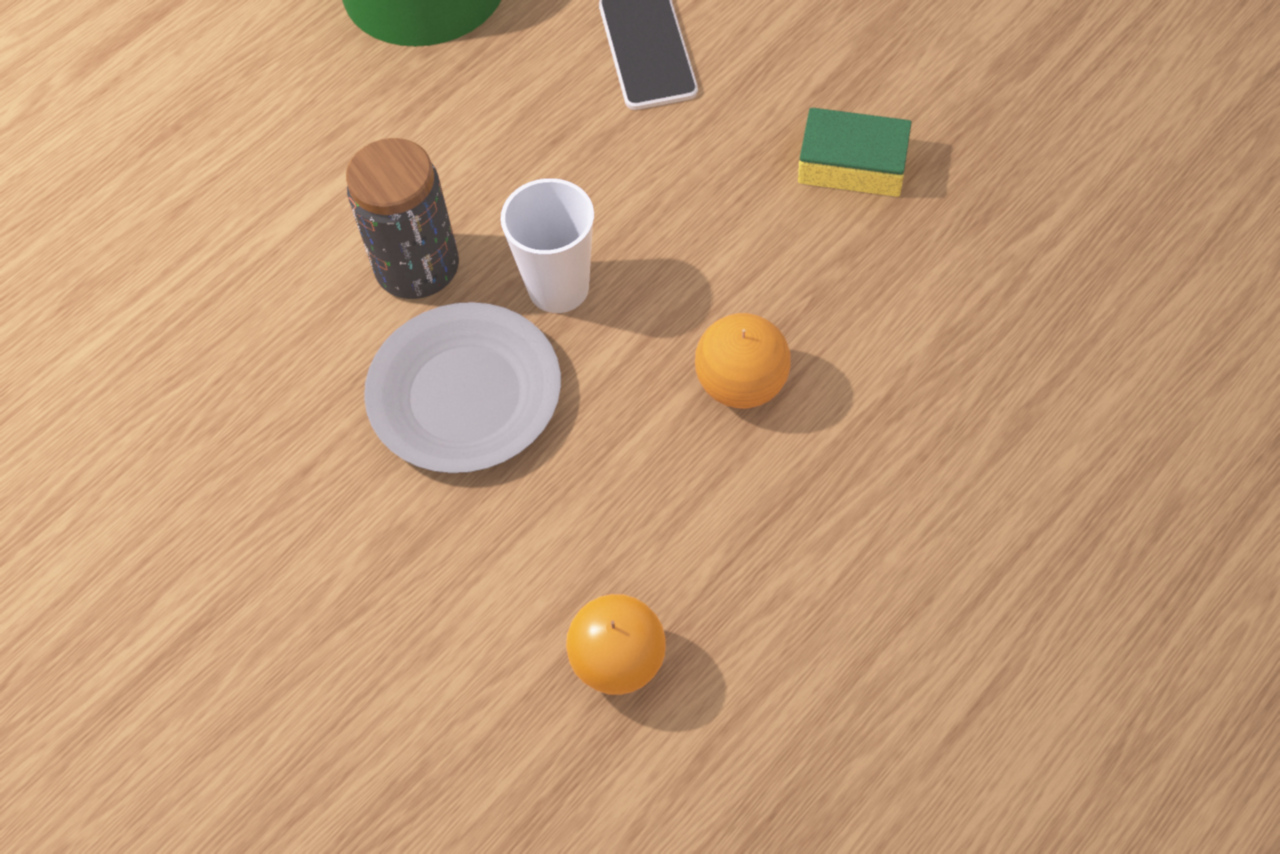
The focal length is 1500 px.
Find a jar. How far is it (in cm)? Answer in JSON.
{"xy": [402, 218], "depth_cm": 121.0}
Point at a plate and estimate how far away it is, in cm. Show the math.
Position in the image: (462, 387)
Endpoints: (366, 408), (558, 367)
Apparent span = √((558 - 366)² + (408 - 367)²) = 196 px
Real span ≈ 16.2 cm
Depth = focal length · real span / apparent span = 1500 · 16.2 / 196 = 124.0 cm
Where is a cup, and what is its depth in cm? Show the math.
Position in the image: (547, 228)
Endpoints: (542, 309), (549, 179)
Apparent span = √((549 - 542)² + (309 - 179)²) = 130 px
Real span ≈ 11.4 cm
Depth = focal length · real span / apparent span = 1500 · 11.4 / 130 = 131.5 cm
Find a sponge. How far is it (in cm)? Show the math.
Position in the image: (854, 151)
Endpoints: (802, 144), (905, 158)
Apparent span = √((905 - 802)² + (158 - 144)²) = 104 px
Real span ≈ 9.1 cm
Depth = focal length · real span / apparent span = 1500 · 9.1 / 104 = 131.2 cm
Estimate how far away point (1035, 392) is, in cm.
124.2
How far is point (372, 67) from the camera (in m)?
1.445
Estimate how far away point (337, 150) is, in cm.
139.8
